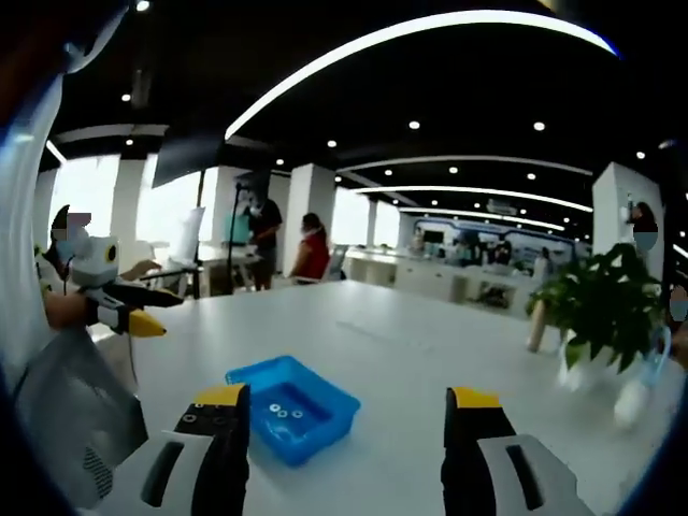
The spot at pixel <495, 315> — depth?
86 centimetres
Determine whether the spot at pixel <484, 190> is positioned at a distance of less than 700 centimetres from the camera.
yes
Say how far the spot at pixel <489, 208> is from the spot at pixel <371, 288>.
469 centimetres
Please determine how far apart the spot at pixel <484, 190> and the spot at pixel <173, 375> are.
524 centimetres
